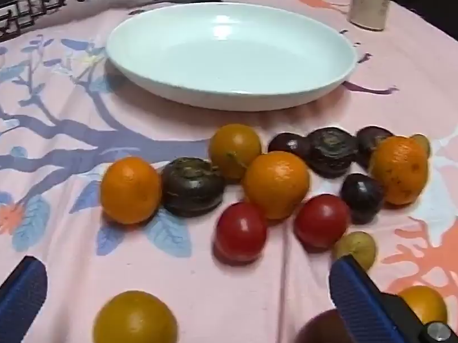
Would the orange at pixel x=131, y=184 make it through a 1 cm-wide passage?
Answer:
no
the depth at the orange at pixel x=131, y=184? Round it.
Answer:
roughly 19 cm
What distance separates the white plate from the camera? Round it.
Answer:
roughly 37 cm
